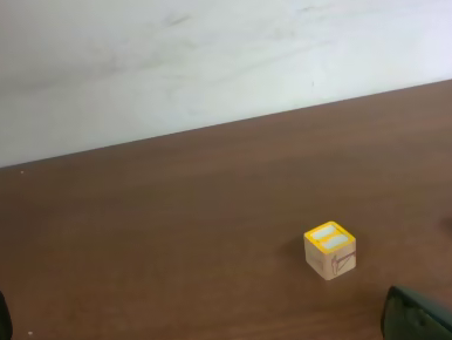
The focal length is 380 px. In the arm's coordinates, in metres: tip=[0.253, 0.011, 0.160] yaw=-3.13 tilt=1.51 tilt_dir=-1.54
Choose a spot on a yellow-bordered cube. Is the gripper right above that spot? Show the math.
Yellow-bordered cube: pixel (328, 250)
Where the gripper would land: below the picture
Offset right in the picture: about 0.073 m
Offset up in the picture: about 0.161 m
Picture right, in the arm's axes = (cos(yaw), sin(yaw)) = (cos(-3.13), sin(-3.13)) = (-1.000, -0.012)
Picture up, in the arm's axes = (-sin(yaw), cos(yaw)) = (0.012, -1.000)
Move = offset right * picture right + offset up * picture up = 0.073 * (-1.000, -0.012) + 0.161 * (0.012, -1.000) = (-0.071, -0.162) m
Target = tip + move = (0.253, 0.011) + (-0.071, -0.162) = (0.182, -0.151) m
Length of the move = sqrt((-0.071)^2 + (-0.162)^2) = 0.177 m
Lined up (within 0.02 m)? 0.177 >= 0.02, so no
